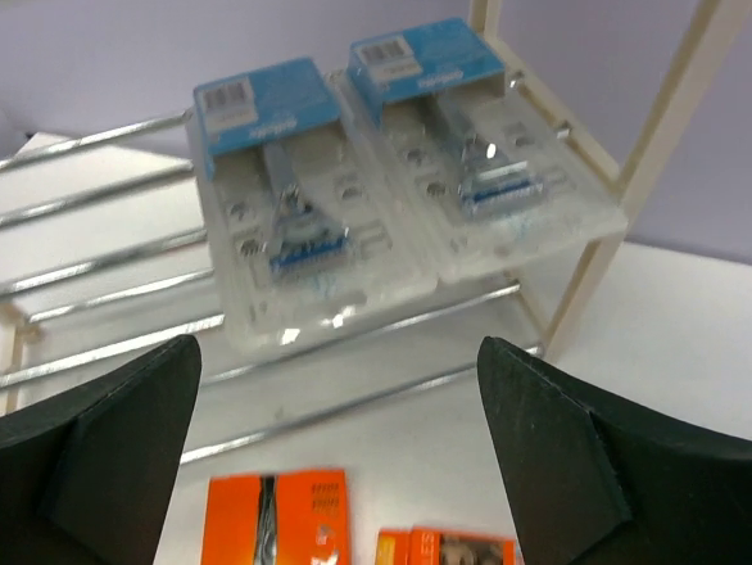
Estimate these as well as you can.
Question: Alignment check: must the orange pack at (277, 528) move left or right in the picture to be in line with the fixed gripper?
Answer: Right

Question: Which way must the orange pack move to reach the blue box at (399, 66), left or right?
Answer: Right

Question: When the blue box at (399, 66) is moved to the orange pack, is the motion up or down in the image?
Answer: Down

